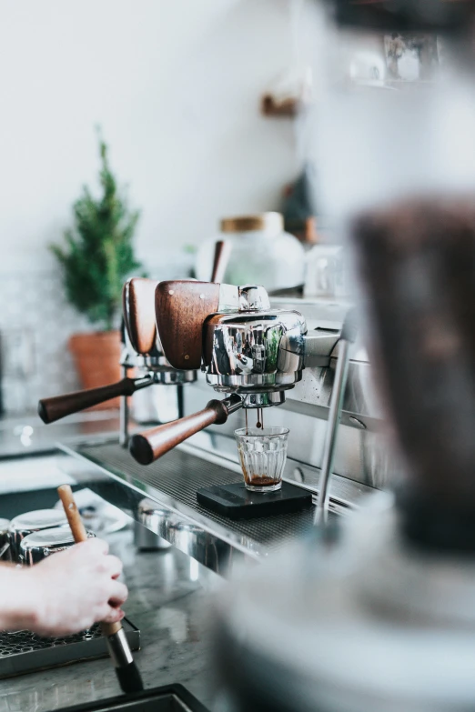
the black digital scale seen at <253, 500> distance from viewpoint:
1.21m
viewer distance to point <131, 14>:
3.37m
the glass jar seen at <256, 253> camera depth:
2.46m
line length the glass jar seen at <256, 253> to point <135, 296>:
1.18m
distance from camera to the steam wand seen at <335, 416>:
1.10m
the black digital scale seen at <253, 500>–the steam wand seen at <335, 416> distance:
0.15m
